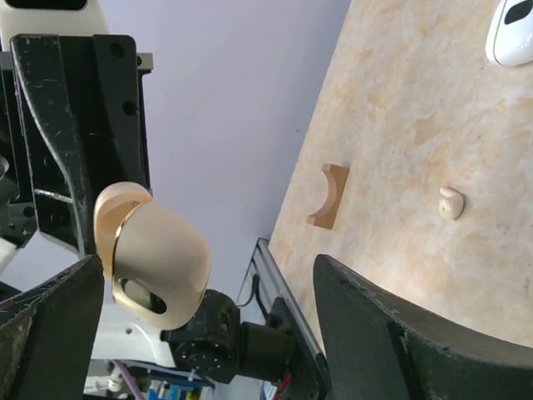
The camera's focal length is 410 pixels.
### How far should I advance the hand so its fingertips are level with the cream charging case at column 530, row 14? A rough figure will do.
I'd say 6 inches.

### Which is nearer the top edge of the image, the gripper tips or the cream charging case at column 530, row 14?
The cream charging case at column 530, row 14 is nearer the top of the image than the gripper tips.

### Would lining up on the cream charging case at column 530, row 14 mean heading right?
yes

